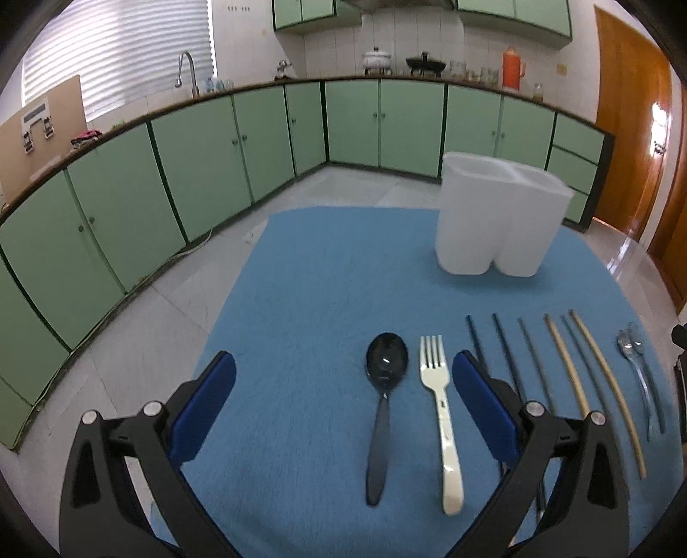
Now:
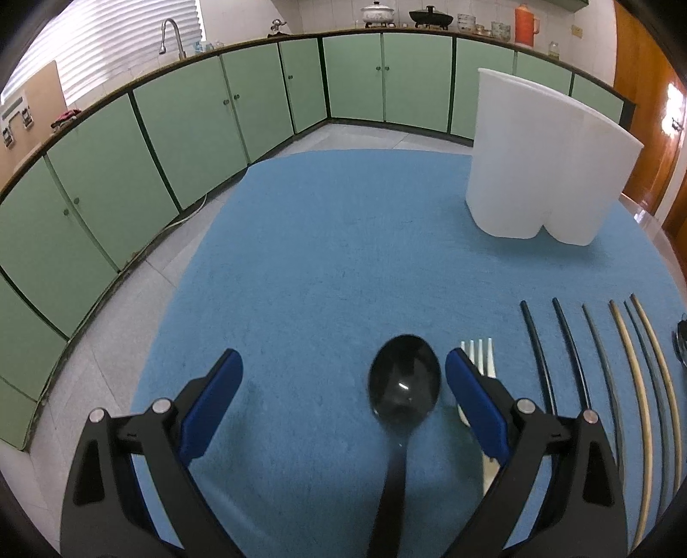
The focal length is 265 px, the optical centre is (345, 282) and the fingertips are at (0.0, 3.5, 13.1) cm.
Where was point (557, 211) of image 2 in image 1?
[503, 254]
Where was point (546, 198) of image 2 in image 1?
[493, 245]
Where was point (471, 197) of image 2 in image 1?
[438, 246]
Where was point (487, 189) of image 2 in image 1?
[448, 241]
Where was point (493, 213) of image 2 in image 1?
[453, 258]
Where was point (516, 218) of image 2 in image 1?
[470, 260]
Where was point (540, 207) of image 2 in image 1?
[489, 252]
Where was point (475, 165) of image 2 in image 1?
[441, 223]
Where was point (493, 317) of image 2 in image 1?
[446, 326]
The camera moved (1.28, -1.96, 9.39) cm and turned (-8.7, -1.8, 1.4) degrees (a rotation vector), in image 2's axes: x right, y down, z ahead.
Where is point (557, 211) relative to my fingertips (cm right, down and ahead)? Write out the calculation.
Same point in image 1: (503, 254)
Lens distortion: too large to triangulate
Estimated depth ≈ 16.9 cm
Right of the camera ≈ 18.6 cm
Down from the camera ≈ -6.2 cm
Offset = (right, down, depth) − fingertips = (18.6, -6.2, 16.9) − (0.0, 3.5, 13.1) = (18.6, -9.7, 3.8) cm
Is that point where the fingertips would close? no
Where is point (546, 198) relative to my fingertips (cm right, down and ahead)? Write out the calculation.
Same point in image 1: (493, 245)
Lens distortion: too large to triangulate
Estimated depth ≈ 14.7 cm
Right of the camera ≈ 15.0 cm
Down from the camera ≈ -6.3 cm
Offset = (right, down, depth) − fingertips = (15.0, -6.3, 14.7) − (0.0, 3.5, 13.1) = (15.0, -9.8, 1.6) cm
Is that point where the fingertips would close? no
